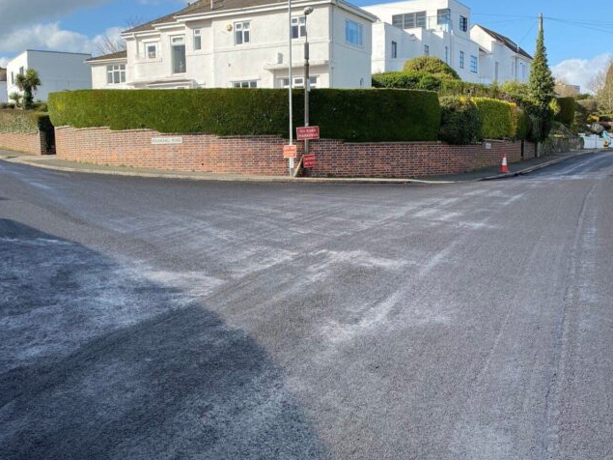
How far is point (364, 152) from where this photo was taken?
2536 cm

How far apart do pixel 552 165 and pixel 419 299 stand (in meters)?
30.2

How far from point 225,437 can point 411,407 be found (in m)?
1.26

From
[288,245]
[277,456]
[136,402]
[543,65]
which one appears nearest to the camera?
[277,456]

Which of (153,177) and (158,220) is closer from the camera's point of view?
(158,220)

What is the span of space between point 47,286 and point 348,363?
409 cm

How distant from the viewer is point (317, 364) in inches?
206

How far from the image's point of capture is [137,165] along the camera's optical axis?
25.9 meters

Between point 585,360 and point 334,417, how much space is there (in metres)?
2.23

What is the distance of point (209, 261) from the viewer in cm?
905

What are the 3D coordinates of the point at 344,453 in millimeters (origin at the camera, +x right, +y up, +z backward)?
(210, -1262, -3809)

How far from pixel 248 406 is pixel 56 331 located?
2.47 meters

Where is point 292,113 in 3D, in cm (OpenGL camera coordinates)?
(-51, 430, -2499)

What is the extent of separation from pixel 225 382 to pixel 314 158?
20.3 m

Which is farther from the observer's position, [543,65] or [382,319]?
[543,65]

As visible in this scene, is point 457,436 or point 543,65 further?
point 543,65

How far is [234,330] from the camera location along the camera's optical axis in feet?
19.9

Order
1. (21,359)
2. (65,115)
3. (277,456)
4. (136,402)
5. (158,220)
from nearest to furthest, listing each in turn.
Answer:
(277,456)
(136,402)
(21,359)
(158,220)
(65,115)

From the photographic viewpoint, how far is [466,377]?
4.95 metres

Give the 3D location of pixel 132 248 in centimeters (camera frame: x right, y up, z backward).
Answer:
(-257, -28, -984)

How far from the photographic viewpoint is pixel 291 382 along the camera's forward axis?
15.9 ft

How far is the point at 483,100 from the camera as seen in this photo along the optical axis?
30.0 metres

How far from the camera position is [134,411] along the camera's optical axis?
4.31 meters
